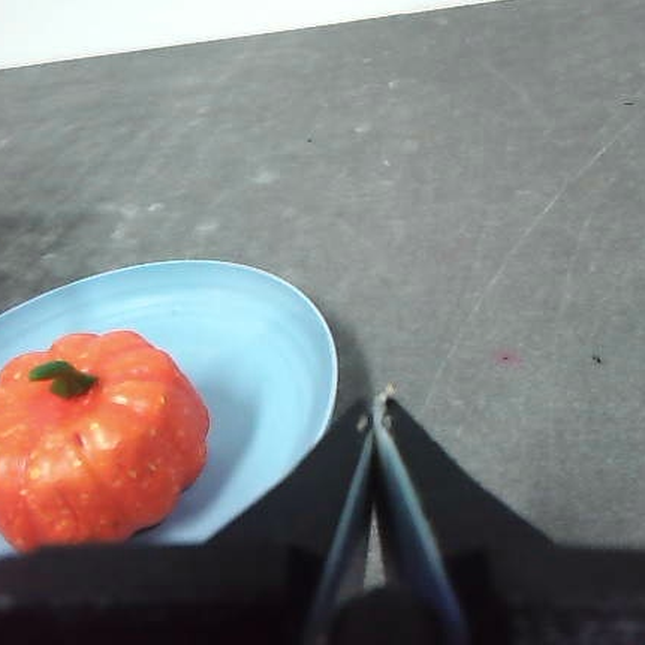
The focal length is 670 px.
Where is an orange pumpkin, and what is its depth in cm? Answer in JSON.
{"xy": [83, 446], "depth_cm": 21.2}
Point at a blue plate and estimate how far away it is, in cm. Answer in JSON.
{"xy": [238, 329], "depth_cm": 32.4}
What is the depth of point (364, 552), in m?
0.11
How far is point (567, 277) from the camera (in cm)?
32.5
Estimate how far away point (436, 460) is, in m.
0.10
